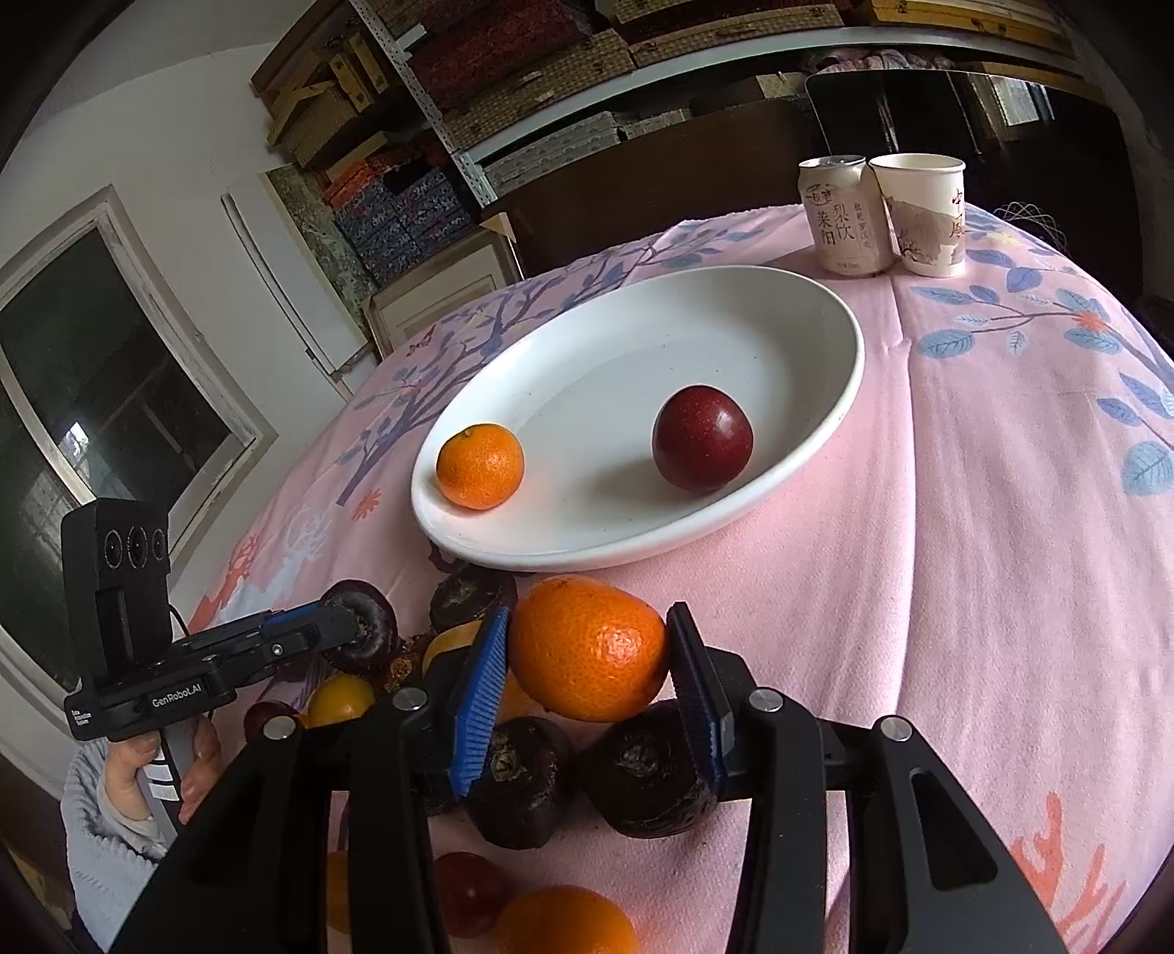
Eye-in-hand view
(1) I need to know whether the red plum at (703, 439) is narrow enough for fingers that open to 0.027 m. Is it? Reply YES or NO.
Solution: NO
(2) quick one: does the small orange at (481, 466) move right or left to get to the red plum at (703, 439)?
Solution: right
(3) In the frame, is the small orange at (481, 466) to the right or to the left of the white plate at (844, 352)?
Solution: left
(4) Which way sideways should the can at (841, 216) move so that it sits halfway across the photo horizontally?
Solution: left
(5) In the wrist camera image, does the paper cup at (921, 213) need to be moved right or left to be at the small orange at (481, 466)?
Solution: left
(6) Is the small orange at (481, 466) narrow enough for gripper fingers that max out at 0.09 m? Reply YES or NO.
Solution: YES
